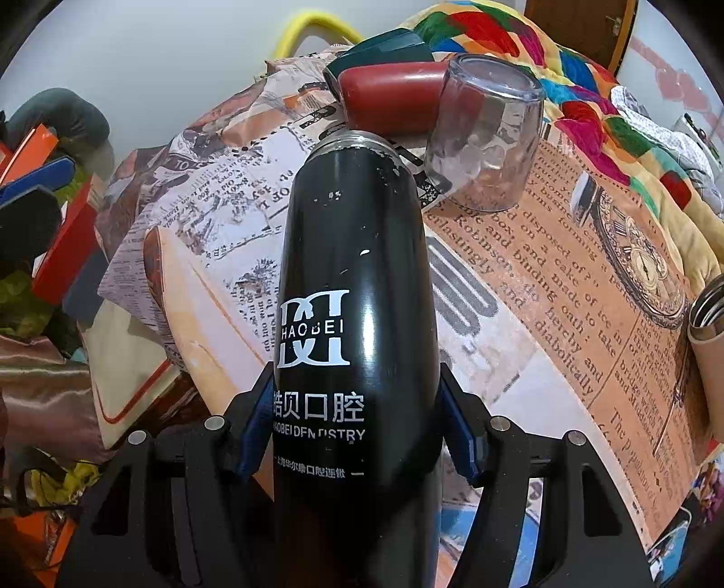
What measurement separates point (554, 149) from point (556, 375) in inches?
7.77

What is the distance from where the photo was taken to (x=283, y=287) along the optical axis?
100 millimetres

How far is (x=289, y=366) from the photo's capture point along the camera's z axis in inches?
3.31

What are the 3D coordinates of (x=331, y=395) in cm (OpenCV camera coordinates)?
(-0.6, 2.7, 7.5)

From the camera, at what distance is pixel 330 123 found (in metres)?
0.22

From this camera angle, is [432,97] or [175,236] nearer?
[432,97]

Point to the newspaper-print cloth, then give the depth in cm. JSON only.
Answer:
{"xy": [566, 281], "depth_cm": 13.7}

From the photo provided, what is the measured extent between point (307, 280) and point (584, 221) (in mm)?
202

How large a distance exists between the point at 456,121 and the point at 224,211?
0.17 meters

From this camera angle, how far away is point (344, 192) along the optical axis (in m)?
0.10

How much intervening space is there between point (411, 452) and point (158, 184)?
42.4cm

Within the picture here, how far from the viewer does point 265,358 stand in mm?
145

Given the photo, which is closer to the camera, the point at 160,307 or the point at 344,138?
the point at 344,138

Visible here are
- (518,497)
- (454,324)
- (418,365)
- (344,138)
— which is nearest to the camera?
(518,497)

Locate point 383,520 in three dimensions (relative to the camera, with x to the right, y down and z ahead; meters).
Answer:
(0.009, 0.064, 0.062)

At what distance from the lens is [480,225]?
6.18 inches

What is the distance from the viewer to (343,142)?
11.3cm

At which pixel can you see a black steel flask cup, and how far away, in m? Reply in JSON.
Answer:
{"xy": [353, 272], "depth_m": 0.088}

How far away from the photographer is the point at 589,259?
0.454 ft
